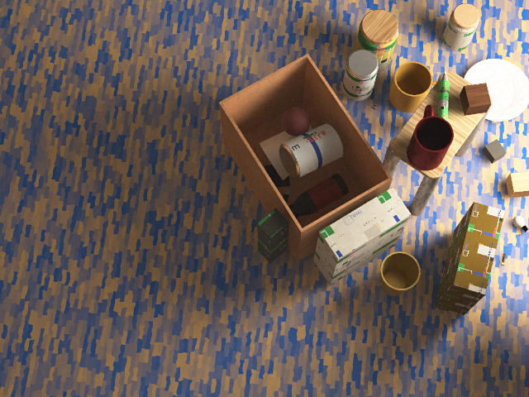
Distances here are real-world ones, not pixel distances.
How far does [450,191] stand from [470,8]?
0.39m

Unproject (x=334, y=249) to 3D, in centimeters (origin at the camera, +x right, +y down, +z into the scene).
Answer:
(12.7, 9.2, 173.1)

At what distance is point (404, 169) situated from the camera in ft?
6.60

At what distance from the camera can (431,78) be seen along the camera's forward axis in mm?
1980

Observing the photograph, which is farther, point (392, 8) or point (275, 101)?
point (392, 8)

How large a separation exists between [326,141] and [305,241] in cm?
19.8

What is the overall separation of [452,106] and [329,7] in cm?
47.4

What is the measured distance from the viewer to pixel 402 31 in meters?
2.11

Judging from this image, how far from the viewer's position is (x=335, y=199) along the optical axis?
6.434 ft

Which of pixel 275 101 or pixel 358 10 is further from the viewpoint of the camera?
pixel 358 10

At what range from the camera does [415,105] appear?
2016 mm

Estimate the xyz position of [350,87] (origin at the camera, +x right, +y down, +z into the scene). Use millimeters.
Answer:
(182, -234, 2005)

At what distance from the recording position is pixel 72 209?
1987 mm

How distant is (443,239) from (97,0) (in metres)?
0.93

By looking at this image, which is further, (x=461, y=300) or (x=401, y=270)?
(x=401, y=270)

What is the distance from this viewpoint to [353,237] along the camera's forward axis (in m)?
1.74

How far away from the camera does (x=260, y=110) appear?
77.28 inches
